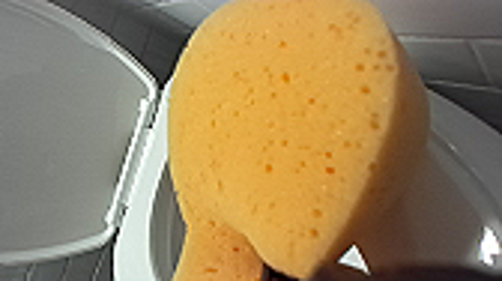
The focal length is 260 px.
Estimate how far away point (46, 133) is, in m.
0.383
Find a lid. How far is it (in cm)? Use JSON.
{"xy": [76, 91], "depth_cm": 38.7}
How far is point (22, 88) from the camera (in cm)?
36.5
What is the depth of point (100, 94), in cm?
39.8
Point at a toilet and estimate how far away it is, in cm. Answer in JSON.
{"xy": [88, 192], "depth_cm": 40.8}
